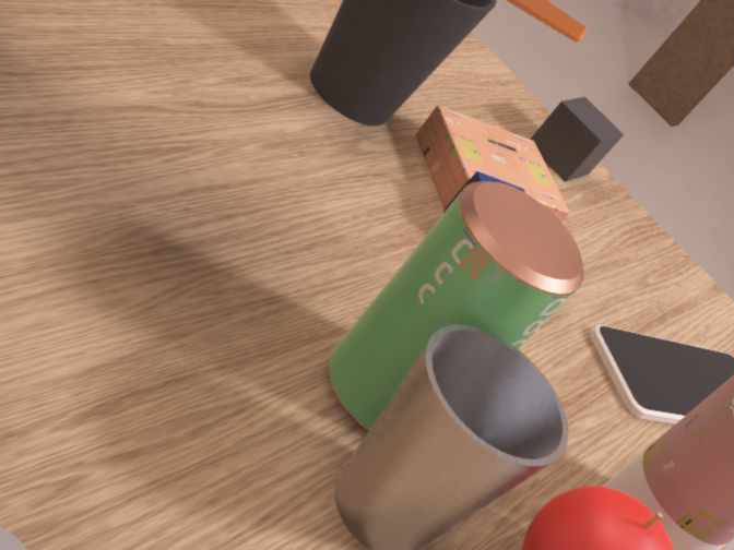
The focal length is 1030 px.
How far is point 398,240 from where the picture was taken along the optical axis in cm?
62.2

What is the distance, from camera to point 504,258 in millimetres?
424

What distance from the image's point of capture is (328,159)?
642 millimetres

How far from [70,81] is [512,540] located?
0.33 m

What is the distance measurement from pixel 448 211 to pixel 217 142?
0.628 ft

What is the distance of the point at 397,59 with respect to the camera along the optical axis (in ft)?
2.15

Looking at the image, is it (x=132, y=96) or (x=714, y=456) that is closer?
(x=714, y=456)

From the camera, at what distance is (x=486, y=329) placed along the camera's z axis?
44.2 centimetres

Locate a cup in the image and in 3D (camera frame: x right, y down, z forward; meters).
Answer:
[437,454], at (0.027, 0.069, 0.396)

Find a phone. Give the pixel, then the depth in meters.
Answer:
(660, 372), 0.666 meters

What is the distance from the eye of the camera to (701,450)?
49.2 centimetres

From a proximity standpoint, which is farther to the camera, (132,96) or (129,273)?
(132,96)

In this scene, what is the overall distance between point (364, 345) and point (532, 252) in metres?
0.09

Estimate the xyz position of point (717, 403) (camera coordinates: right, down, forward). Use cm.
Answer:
(16.7, 6.1, 49.4)

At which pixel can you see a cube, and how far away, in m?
(575, 138), 0.796 m

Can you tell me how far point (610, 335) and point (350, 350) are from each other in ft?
0.79

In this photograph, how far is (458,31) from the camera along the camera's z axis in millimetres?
647

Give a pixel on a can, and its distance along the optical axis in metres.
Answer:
(459, 279), 0.435 metres

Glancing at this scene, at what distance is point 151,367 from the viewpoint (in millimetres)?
446

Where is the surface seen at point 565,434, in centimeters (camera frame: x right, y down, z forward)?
(8.0, 6.5, 41.7)

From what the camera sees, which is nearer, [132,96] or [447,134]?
[132,96]
